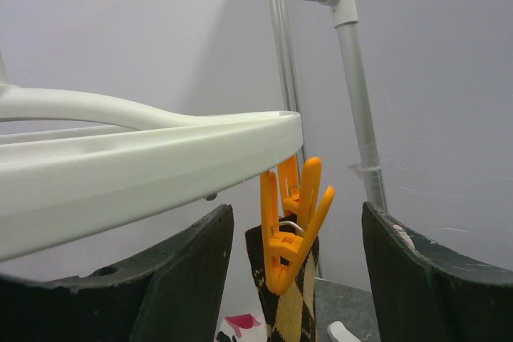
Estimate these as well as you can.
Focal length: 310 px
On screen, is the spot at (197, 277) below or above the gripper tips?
Below.
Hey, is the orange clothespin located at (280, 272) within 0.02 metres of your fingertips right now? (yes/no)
No.
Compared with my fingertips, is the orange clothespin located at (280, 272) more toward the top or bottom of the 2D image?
Bottom.
